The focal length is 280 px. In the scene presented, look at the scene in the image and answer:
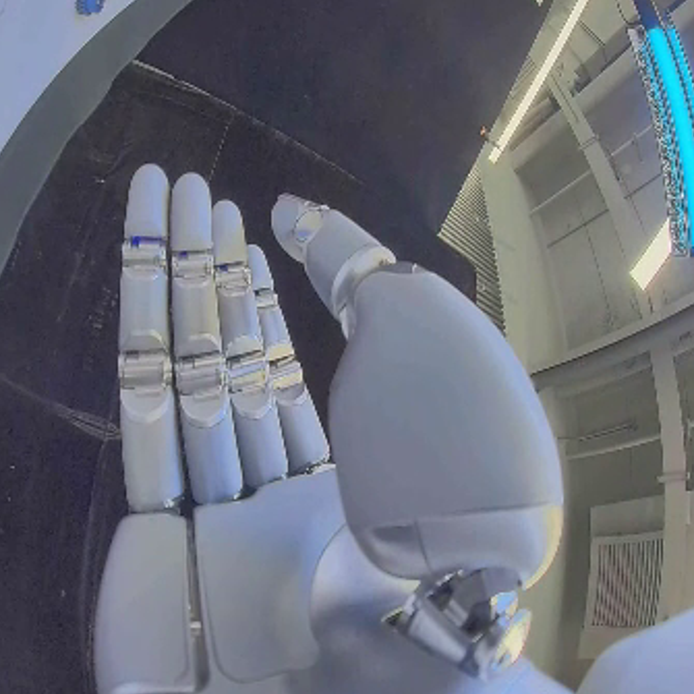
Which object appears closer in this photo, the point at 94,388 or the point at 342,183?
the point at 94,388

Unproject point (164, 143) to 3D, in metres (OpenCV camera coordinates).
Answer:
(-0.548, -0.474, 0.630)

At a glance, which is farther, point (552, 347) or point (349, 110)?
point (552, 347)

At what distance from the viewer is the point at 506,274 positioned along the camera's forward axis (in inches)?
67.79

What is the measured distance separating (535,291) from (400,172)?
1.696 meters

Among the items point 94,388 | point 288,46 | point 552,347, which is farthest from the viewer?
point 552,347

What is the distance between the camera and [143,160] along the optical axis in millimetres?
596

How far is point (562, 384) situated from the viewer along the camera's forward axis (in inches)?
63.63

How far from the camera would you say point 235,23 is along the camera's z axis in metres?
0.564

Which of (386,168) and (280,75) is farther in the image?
(386,168)

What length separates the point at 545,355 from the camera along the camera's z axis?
186.6 cm

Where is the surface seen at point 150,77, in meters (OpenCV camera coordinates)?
(-0.659, -0.700, 0.600)

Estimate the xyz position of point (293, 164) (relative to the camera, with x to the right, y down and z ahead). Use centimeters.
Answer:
(-18.0, -48.7, 83.9)

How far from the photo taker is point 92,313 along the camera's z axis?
1.702 ft

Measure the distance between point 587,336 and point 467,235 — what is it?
1551 mm

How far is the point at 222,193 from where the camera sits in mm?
709

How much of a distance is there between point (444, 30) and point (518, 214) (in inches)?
77.97

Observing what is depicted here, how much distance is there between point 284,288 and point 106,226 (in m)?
0.528

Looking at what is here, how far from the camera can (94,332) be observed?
520 millimetres

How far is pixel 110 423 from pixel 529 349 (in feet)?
7.217

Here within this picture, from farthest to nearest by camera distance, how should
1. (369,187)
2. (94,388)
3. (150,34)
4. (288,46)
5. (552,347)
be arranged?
(552,347)
(369,187)
(288,46)
(94,388)
(150,34)

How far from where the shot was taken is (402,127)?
2.838 feet

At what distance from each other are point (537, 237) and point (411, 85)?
7.604 feet
